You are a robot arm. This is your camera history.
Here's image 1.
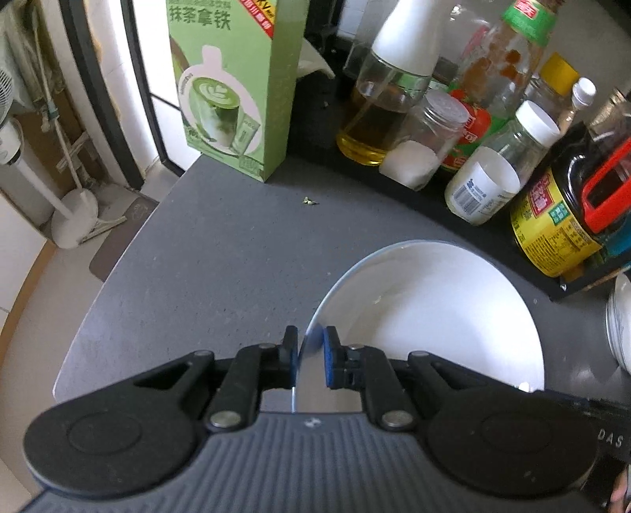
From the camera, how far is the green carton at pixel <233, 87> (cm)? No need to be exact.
17 cm

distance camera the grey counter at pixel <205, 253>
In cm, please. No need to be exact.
22 cm

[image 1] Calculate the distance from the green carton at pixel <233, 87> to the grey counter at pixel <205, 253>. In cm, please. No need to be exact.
13 cm

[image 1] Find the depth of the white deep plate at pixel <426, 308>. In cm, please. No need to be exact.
20 cm

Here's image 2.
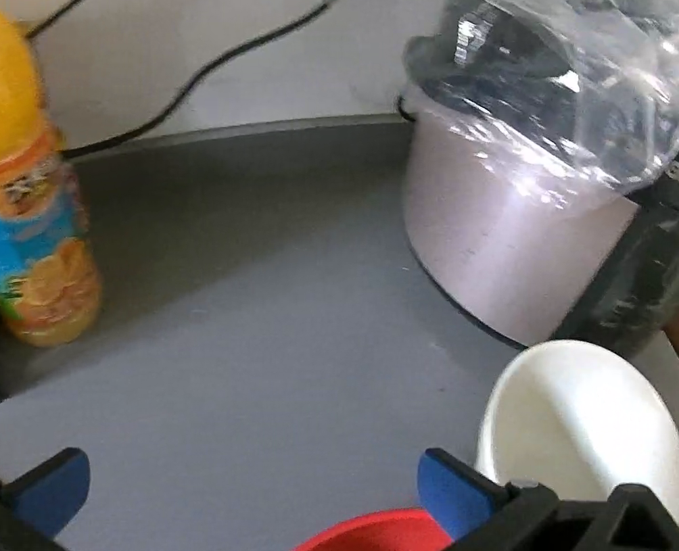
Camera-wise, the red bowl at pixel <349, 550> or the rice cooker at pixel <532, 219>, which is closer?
the red bowl

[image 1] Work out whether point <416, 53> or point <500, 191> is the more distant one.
point <500, 191>

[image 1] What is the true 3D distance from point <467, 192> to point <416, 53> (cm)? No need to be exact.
13 cm

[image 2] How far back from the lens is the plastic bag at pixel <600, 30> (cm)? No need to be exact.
20 cm

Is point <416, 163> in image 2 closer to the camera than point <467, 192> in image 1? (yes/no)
no

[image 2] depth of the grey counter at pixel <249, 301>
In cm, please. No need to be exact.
39 cm

